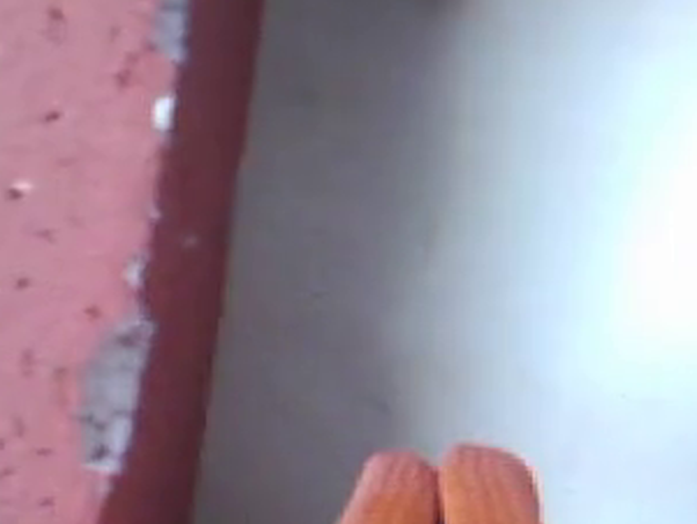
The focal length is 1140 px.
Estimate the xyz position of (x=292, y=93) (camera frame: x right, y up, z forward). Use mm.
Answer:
(-8, 25, 173)

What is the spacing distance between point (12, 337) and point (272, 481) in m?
0.062

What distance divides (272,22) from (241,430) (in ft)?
0.204

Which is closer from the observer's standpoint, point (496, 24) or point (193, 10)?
point (193, 10)

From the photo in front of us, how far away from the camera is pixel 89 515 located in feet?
0.423

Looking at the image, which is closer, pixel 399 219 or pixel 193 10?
pixel 193 10

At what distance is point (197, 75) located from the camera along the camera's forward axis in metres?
0.135

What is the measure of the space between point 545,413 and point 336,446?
0.106 ft

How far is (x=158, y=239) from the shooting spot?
0.430 ft

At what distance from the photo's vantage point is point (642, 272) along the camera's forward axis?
169 millimetres

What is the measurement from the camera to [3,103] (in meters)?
0.126

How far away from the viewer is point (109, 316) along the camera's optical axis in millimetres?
127

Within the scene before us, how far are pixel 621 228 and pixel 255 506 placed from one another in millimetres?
70

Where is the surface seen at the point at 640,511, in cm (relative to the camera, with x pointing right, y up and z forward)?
(4.5, -3.8, 17.3)

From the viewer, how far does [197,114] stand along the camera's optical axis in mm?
138

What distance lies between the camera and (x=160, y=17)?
0.406 ft

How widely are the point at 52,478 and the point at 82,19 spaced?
0.163ft

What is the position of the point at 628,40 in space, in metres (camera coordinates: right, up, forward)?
(0.042, 0.033, 0.167)

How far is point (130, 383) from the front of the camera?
0.128m
